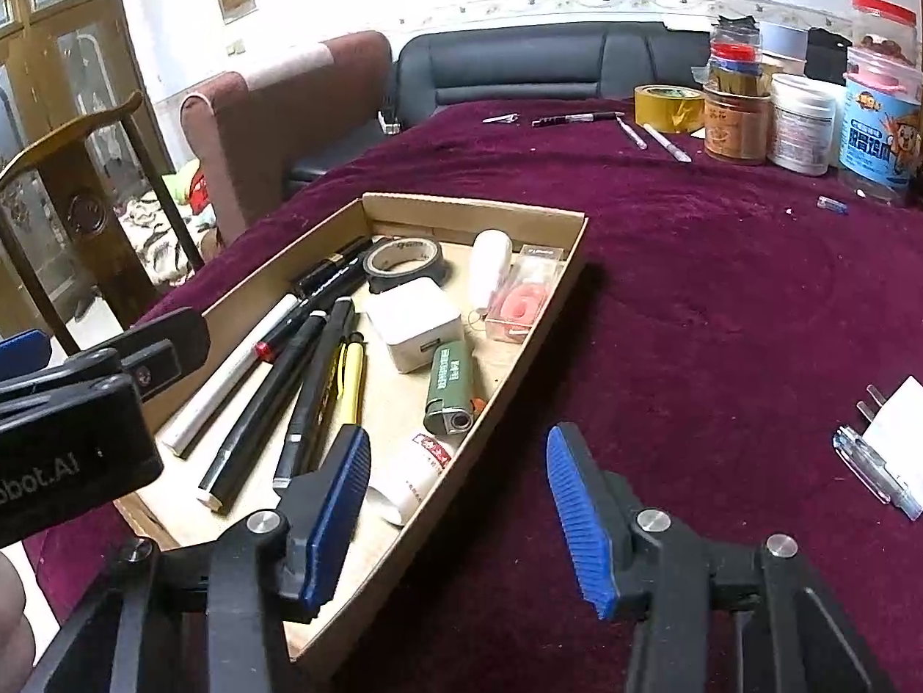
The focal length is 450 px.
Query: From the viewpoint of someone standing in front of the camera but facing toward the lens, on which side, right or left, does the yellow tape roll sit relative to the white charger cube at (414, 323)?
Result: Left
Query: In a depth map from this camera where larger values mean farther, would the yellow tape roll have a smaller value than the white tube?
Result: No
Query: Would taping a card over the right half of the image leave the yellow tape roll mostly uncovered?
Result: No
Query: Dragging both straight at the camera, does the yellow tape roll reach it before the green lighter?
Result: No
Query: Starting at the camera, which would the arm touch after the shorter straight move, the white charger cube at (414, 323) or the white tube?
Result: The white tube
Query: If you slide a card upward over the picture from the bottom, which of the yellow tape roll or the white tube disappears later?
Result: The yellow tape roll
